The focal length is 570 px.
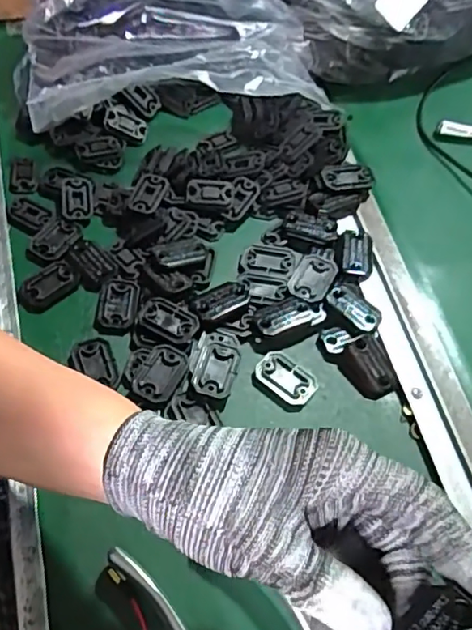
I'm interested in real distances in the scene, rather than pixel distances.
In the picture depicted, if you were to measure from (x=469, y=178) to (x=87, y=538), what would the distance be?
16.52 inches

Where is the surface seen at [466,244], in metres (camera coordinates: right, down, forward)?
(0.179, -0.047, 0.478)

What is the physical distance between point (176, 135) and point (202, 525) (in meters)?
0.395

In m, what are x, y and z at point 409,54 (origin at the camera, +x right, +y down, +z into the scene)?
(0.149, -0.218, 0.566)

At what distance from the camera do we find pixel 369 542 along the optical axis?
23.1cm

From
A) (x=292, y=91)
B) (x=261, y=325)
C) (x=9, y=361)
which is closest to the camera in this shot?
(x=9, y=361)

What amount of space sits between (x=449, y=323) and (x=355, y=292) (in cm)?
7.3

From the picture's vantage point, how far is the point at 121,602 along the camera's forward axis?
29.6 cm

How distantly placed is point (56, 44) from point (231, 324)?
291 millimetres

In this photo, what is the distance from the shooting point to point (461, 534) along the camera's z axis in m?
0.206

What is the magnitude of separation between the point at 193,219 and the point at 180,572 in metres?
0.264

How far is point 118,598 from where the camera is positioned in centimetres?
29.7

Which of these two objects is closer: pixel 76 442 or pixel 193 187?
pixel 76 442

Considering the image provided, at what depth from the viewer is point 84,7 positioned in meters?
0.525

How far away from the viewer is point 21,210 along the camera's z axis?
0.459 meters

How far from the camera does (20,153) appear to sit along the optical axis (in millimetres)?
497

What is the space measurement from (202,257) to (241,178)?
80 millimetres

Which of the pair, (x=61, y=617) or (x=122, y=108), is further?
(x=122, y=108)

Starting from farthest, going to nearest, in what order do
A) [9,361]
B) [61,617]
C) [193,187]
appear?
[193,187], [61,617], [9,361]

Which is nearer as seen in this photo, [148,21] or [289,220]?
[289,220]

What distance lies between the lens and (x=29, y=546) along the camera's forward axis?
0.309 meters

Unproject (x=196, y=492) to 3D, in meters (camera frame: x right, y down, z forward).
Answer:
(-0.015, 0.068, 0.204)

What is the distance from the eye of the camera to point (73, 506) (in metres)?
0.330
